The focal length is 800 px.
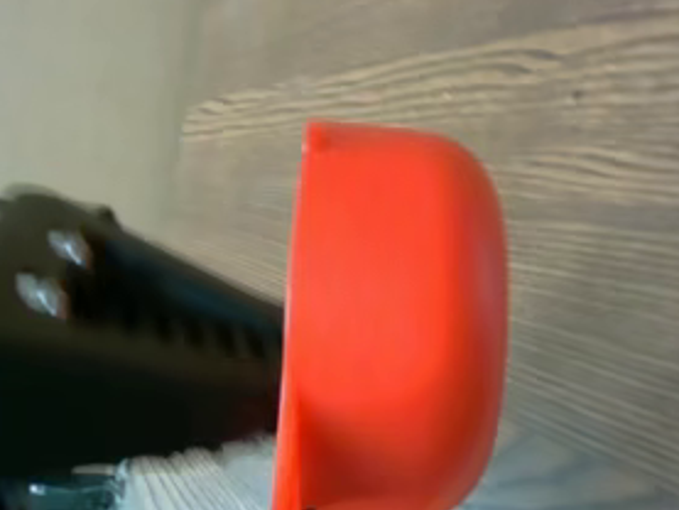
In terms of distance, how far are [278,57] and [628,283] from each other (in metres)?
0.362

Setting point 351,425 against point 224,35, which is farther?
point 224,35

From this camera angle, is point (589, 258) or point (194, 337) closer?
point (194, 337)

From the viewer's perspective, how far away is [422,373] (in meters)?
0.090

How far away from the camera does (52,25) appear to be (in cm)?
68.8

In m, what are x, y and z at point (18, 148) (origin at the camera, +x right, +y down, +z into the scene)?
(-0.280, -0.093, 0.680)

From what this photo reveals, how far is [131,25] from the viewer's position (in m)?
0.725

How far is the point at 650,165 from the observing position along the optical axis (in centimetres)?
28.1

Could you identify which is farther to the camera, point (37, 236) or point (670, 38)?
point (670, 38)

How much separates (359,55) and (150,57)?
0.330 metres

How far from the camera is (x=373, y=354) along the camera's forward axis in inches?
3.54

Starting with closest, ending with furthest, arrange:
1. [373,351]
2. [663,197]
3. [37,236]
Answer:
1. [373,351]
2. [37,236]
3. [663,197]

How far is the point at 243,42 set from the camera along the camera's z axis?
643mm

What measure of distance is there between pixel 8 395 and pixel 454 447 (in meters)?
0.050

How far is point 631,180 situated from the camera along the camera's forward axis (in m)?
0.288

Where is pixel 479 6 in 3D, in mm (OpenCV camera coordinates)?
(65, -116, 380)

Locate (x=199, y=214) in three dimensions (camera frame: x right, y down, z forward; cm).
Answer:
(-12.1, -3.4, 68.2)

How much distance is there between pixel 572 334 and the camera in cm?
30.0

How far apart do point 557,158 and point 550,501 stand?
0.433 feet

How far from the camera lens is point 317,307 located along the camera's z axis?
0.090 m

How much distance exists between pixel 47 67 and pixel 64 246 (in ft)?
2.075

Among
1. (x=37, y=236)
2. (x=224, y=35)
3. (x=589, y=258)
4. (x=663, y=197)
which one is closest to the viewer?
(x=37, y=236)

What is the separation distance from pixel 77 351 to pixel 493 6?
12.71 inches
